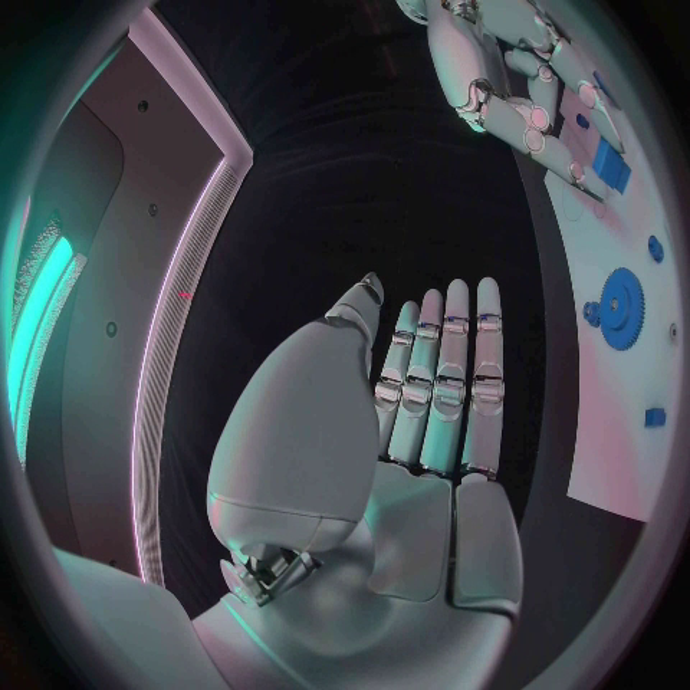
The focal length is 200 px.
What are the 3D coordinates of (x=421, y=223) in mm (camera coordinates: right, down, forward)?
(285, -380, 678)

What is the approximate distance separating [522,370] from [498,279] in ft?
0.859

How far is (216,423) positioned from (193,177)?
1437 millimetres

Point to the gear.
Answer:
[621, 305]

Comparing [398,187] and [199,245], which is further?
[199,245]

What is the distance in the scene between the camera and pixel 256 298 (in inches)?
34.62

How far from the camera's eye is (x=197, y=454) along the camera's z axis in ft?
2.702

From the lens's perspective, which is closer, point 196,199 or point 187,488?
point 187,488

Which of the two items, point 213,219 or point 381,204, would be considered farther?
point 213,219

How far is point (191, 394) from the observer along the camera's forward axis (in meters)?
0.929

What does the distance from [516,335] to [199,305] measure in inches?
64.37

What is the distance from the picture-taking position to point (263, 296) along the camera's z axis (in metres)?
0.863

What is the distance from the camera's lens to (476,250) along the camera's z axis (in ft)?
1.927

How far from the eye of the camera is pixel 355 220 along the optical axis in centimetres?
77.9

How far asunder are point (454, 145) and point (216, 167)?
1709 mm

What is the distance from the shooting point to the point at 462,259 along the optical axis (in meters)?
0.599

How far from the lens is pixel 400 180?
75.6 cm

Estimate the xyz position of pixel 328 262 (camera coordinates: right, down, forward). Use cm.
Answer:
(-8.0, -27.3, 77.4)
